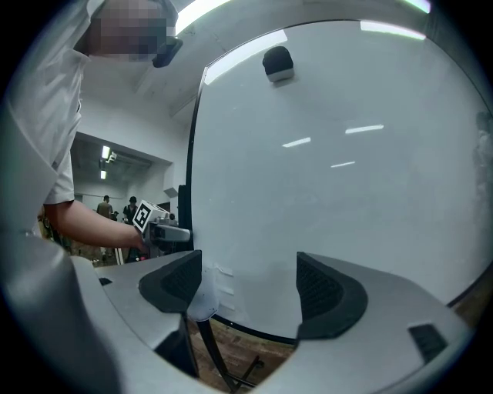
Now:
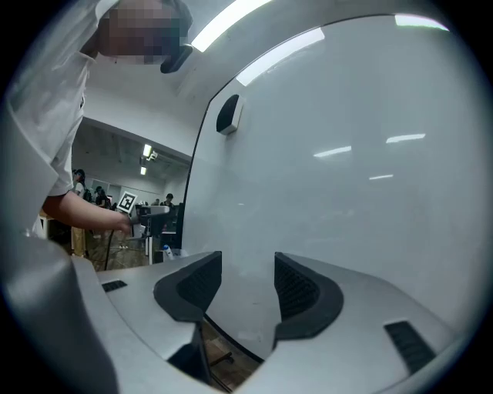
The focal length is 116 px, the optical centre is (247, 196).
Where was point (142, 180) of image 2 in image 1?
[103, 185]
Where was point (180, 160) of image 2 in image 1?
[140, 159]
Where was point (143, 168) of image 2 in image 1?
[103, 172]
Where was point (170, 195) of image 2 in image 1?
[133, 199]
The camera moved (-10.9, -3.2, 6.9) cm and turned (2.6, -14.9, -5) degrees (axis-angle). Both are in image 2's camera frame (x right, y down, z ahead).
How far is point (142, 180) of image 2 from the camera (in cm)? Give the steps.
Same point in image 1: (103, 185)
Lens distortion: too large to triangulate
Estimated depth: about 471.0 cm
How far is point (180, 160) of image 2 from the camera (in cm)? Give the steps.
Same point in image 1: (140, 159)
Lens distortion: too large to triangulate
Estimated depth: about 372.4 cm
